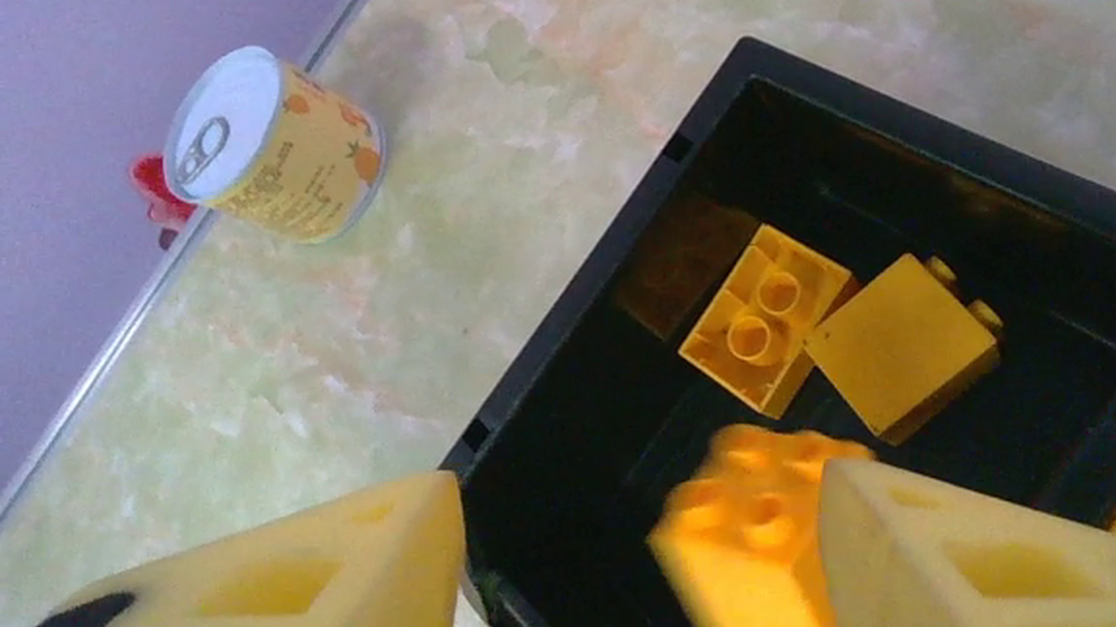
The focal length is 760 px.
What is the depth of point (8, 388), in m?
0.466
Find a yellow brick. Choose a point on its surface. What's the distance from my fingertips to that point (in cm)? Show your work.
Where the fingertips would meet: at (639, 499), depth ≈ 9.3 cm
Yellow brick: at (901, 347), depth ≈ 19.3 cm
Forward = object depth - fingertip depth = 19.3 - 9.3 = 10.0 cm
Right of the fingertips ≈ 6.9 cm
Down from the fingertips ≈ 0.0 cm
Distance = √(forward² + right² + down²) = √(10.0² + 6.9² + 0.0²) = 12.1 cm
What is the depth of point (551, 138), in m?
0.320
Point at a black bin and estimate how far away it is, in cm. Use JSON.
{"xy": [1113, 291], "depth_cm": 16.1}
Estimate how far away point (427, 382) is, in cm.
30.5
